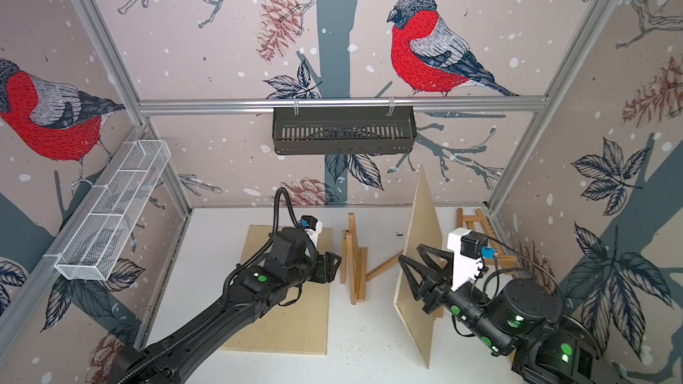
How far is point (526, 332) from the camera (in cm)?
42.6
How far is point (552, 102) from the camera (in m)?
0.921
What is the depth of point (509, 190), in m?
1.173
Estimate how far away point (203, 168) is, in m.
1.139
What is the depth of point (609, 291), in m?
0.736
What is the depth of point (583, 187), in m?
0.794
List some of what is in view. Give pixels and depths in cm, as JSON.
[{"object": "black hanging basket", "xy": [374, 130], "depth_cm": 95.4}, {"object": "white wire mesh basket", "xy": [91, 252], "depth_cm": 71.1}]
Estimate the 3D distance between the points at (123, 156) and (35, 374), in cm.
54.1
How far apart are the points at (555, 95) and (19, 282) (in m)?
1.351
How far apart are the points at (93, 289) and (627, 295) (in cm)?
122.6
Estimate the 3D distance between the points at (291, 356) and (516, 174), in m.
0.967
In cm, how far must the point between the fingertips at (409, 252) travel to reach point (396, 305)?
11.7
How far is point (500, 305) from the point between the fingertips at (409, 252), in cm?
18.3
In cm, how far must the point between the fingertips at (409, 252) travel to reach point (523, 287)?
19.4
